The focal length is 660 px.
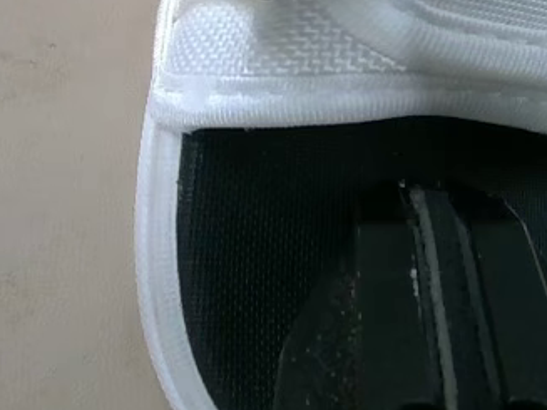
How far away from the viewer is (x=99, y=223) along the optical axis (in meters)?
0.097

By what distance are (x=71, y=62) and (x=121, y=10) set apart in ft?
0.038

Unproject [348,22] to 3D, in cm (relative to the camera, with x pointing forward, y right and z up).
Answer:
(7.6, 0.9, 2.2)

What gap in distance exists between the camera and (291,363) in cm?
6.4

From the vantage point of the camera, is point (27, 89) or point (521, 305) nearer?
point (521, 305)

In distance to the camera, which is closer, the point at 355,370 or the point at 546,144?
the point at 355,370

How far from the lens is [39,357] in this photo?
92mm

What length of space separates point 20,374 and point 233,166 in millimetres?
38

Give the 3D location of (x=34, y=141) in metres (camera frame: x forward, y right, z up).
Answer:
(0.098, -0.034, 0.009)

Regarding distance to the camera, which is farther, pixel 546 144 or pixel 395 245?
pixel 546 144

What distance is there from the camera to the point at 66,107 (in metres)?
0.100

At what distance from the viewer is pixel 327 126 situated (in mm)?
93

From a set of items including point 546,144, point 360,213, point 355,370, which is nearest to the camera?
point 355,370

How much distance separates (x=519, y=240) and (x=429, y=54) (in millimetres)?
24

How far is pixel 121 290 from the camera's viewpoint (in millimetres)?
96

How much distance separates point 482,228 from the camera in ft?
0.242

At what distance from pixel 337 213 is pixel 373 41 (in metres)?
0.027

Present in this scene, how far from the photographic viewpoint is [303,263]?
0.302 feet

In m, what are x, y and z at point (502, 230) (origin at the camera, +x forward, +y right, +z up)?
(0.073, 0.026, -0.003)

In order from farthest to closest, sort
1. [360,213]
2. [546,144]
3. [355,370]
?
1. [546,144]
2. [360,213]
3. [355,370]

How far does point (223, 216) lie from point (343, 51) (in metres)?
0.028

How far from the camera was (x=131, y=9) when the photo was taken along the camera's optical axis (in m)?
0.105

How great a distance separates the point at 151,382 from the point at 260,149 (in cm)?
3.5
